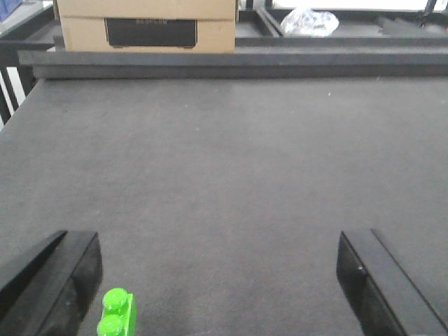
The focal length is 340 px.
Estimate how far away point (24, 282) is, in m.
0.087
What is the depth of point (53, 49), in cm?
104.7
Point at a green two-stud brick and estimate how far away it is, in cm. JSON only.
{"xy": [117, 316], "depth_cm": 38.7}
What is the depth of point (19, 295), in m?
0.082
